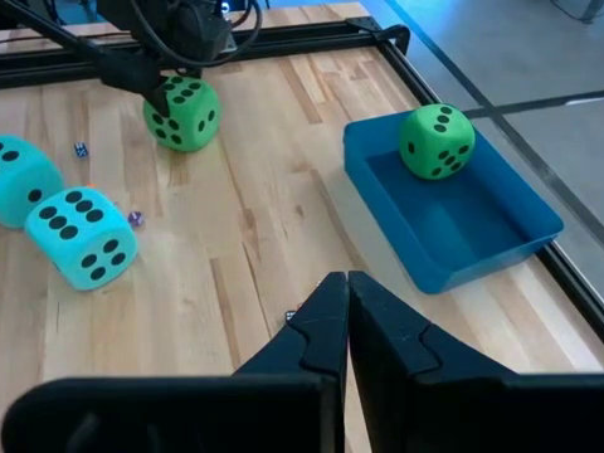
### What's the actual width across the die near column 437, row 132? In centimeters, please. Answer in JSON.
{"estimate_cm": 10.2}

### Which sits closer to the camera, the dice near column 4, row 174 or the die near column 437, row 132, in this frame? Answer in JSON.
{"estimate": "dice"}

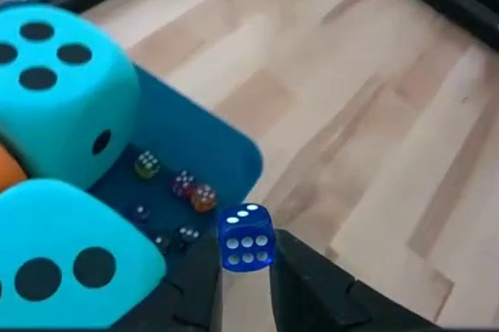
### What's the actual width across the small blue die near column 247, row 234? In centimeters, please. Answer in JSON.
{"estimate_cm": 1.4}

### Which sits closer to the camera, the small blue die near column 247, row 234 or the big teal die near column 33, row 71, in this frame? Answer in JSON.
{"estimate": "small blue die"}

